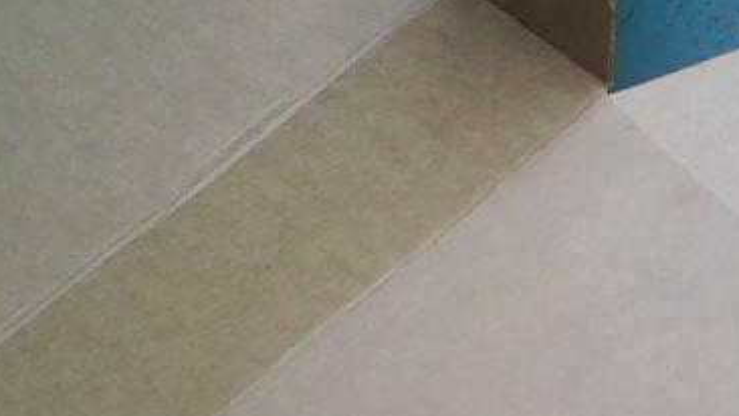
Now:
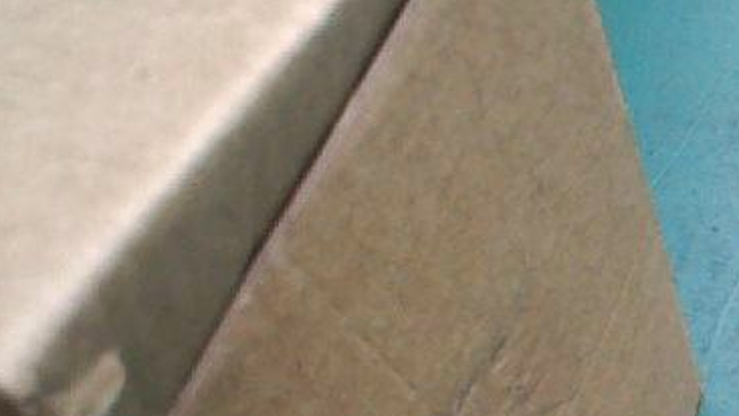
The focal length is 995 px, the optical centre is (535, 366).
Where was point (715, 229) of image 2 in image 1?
out of view
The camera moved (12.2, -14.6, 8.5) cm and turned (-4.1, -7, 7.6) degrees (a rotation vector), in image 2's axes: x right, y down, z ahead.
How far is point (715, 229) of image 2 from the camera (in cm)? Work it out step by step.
In image 1: out of view, so can't triangulate
Estimated depth ≈ 29.7 cm
